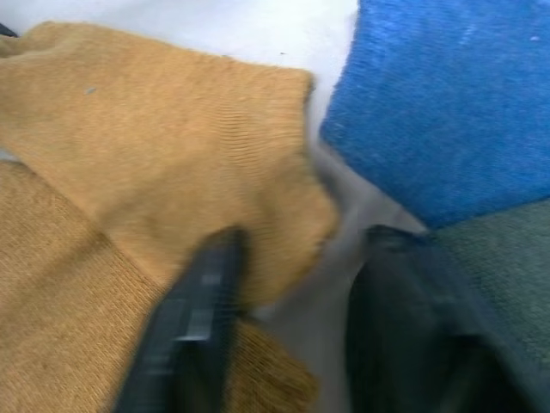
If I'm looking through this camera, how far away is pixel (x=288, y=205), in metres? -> Close to 0.096 metres.
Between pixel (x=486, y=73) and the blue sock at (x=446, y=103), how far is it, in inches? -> Approximately 0.6 inches.
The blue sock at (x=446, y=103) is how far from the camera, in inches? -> 3.8 inches, roughly.
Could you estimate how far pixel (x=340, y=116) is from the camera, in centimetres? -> Approximately 10.7 centimetres.
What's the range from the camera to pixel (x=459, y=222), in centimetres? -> Pixel (x=459, y=222) sits about 8.8 centimetres away.
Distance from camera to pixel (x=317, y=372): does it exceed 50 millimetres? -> Yes
